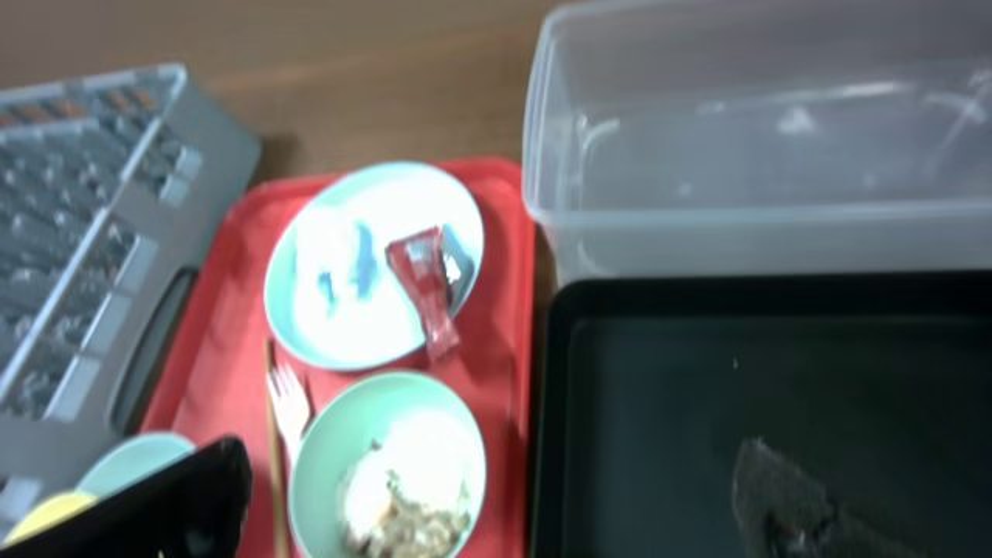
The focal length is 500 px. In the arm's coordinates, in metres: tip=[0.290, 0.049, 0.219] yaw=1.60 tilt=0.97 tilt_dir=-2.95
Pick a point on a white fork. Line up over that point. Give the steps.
White fork: pixel (290, 403)
Spot straight below the gripper: (582, 534)
Error right in the picture ≈ -0.205 m
Error up in the picture ≈ 0.087 m
Picture right, in the arm's axes = (cos(yaw), sin(yaw)) = (cos(1.60), sin(1.60)) = (-0.029, 1.000)
Picture up, in the arm's axes = (-sin(yaw), cos(yaw)) = (-1.000, -0.029)
Move = error right * picture right + error up * picture up = -0.205 * (-0.029, 1.000) + 0.087 * (-1.000, -0.029) = (-0.081, -0.208) m
New position = tip + move = (0.290, 0.049) + (-0.081, -0.208) = (0.209, -0.159) m
Length of the move = sqrt((-0.081)^2 + (-0.208)^2) = 0.223 m
Lined up to begin with (within 0.02 m)? 0.223 >= 0.02, so no
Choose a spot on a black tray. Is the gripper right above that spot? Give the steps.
Black tray: pixel (828, 365)
Spot straight below the gripper: (582, 534)
Error right in the picture ≈ 0.153 m
Error up in the picture ≈ 0.089 m
Picture right, in the arm's axes = (cos(yaw), sin(yaw)) = (cos(1.60), sin(1.60)) = (-0.029, 1.000)
Picture up, in the arm's axes = (-sin(yaw), cos(yaw)) = (-1.000, -0.029)
Move = error right * picture right + error up * picture up = 0.153 * (-0.029, 1.000) + 0.089 * (-1.000, -0.029) = (-0.093, 0.150) m
New position = tip + move = (0.290, 0.049) + (-0.093, 0.150) = (0.197, 0.199) m
Length of the move = sqrt((-0.093)^2 + 0.150^2) = 0.176 m
Lined up (within 0.02 m)? 0.176 >= 0.02, so no
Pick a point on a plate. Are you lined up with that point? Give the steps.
Plate: pixel (400, 199)
Spot straight below the gripper: (582, 534)
Error right in the picture ≈ -0.132 m
Error up in the picture ≈ 0.257 m
Picture right, in the arm's axes = (cos(yaw), sin(yaw)) = (cos(1.60), sin(1.60)) = (-0.029, 1.000)
Picture up, in the arm's axes = (-sin(yaw), cos(yaw)) = (-1.000, -0.029)
Move = error right * picture right + error up * picture up = -0.132 * (-0.029, 1.000) + 0.257 * (-1.000, -0.029) = (-0.253, -0.139) m
New position = tip + move = (0.290, 0.049) + (-0.253, -0.139) = (0.037, -0.090) m
Length of the move = sqrt((-0.253)^2 + (-0.139)^2) = 0.289 m
Lined up (within 0.02 m)? 0.289 >= 0.02, so no
